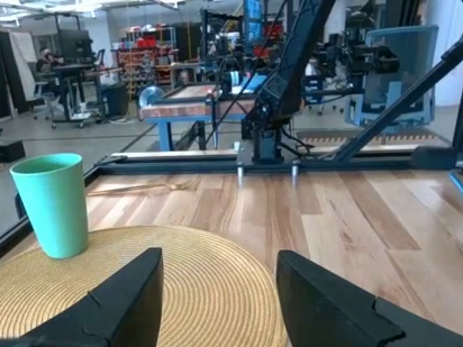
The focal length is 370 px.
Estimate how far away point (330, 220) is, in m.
0.52
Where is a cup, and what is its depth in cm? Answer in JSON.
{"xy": [47, 175], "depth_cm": 41.6}
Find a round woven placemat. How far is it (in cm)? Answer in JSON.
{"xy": [221, 337], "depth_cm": 32.4}
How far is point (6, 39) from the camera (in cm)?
433.0
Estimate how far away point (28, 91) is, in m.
4.64
